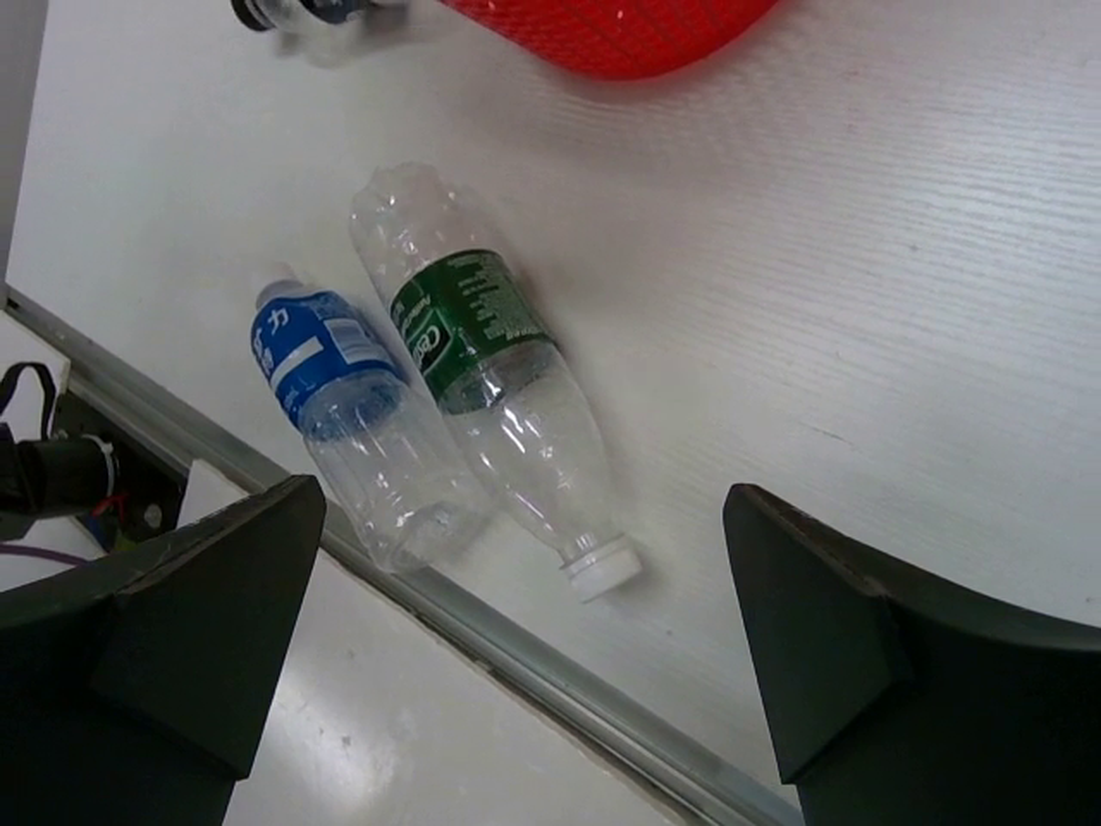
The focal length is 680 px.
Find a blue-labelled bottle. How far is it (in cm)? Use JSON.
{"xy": [381, 446], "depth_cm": 35.2}
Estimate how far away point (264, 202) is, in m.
0.462
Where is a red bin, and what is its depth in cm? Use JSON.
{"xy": [597, 38], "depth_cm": 27.7}
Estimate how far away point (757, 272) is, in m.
0.295
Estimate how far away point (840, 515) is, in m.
0.279
